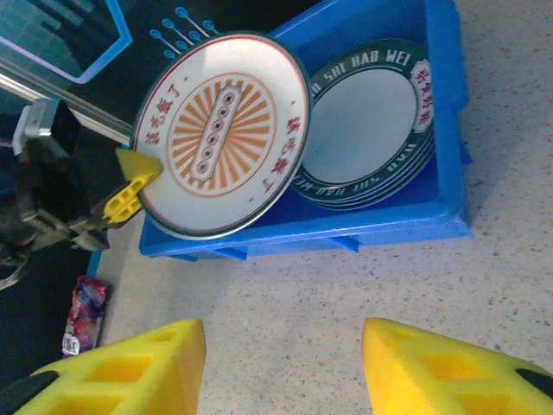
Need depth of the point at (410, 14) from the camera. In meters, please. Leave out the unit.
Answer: 0.316
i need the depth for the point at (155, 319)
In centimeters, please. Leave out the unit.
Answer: 51.1
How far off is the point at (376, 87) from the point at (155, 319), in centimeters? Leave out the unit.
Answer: 44.1
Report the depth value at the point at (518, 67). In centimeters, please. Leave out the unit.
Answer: 28.9
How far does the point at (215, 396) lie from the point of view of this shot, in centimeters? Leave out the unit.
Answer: 39.0
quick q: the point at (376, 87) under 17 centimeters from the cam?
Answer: no
